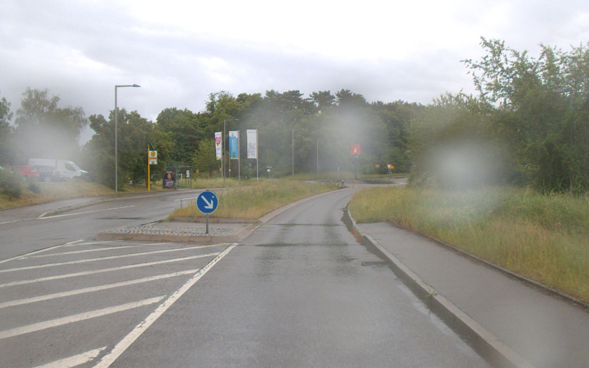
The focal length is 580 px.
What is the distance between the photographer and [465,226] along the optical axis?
12.8 meters

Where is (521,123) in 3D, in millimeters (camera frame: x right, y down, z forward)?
(9741, -2501, 25075)

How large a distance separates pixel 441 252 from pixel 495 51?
1752 centimetres

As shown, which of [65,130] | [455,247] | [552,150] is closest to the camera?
[455,247]

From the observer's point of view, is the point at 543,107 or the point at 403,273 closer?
the point at 403,273

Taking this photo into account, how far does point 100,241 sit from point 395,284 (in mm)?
8212

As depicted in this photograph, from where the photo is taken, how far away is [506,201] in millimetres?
18527

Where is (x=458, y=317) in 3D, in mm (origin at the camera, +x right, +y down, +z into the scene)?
(1852, 1435, 6565)

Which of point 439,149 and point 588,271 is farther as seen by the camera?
point 439,149

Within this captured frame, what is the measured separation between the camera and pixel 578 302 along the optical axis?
678 centimetres

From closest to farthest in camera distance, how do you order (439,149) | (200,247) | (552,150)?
(200,247) → (552,150) → (439,149)

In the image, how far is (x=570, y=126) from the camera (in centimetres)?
2469

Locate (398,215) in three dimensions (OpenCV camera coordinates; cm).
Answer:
(377, 108, 2118)

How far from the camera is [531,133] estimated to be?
24.7 m

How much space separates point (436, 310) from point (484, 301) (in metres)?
0.66

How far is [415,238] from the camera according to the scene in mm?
14766

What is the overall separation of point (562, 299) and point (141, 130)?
46.1m

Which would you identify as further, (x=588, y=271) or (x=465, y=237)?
(x=465, y=237)

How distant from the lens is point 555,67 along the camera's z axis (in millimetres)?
26553

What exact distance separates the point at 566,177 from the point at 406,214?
31.2ft

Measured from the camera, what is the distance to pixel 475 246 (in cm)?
1147

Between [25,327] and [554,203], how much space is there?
47.7ft

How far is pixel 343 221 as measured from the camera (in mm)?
24022
